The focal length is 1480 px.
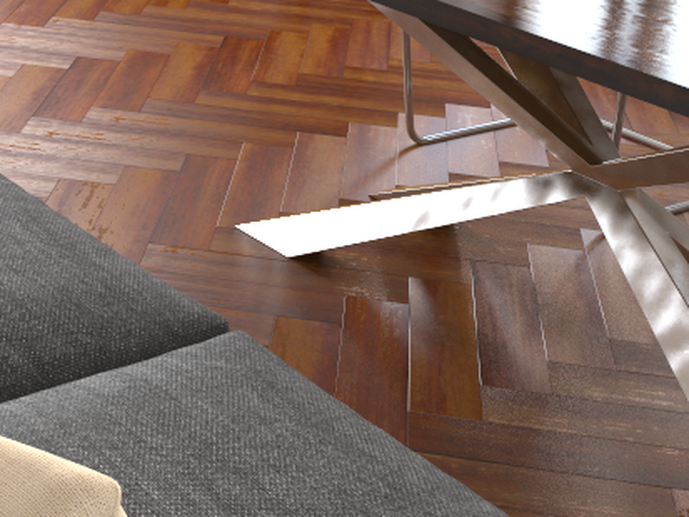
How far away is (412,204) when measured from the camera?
123 inches

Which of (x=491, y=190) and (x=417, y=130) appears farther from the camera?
(x=417, y=130)

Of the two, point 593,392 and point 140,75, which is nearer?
point 593,392

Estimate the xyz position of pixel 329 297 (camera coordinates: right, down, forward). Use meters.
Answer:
(-0.03, 0.08, 3.10)

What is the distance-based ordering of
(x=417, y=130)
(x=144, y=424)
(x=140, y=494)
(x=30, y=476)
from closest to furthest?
(x=30, y=476) → (x=140, y=494) → (x=144, y=424) → (x=417, y=130)

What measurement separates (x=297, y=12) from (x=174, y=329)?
10.4ft

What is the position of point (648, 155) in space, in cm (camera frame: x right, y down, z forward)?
(54, -19, 271)

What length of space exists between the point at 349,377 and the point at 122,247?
677mm

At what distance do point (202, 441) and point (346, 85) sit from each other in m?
2.74

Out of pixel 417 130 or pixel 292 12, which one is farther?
pixel 292 12

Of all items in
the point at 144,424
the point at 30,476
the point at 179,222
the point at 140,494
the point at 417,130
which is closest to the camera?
the point at 30,476

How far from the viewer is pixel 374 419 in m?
2.68

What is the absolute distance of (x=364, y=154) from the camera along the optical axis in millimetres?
3912

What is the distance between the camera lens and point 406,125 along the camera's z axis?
13.1 feet

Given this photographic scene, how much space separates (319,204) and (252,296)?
1.81ft

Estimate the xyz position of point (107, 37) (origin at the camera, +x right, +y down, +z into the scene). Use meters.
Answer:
(-0.75, -0.70, 4.63)

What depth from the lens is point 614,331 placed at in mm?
3125

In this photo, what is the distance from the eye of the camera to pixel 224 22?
493cm

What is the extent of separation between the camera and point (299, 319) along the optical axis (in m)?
2.99

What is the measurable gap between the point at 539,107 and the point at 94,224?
1.04m

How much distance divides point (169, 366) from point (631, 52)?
85 cm

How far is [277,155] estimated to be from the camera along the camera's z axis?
3.82 metres

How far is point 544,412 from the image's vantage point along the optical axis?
2777mm
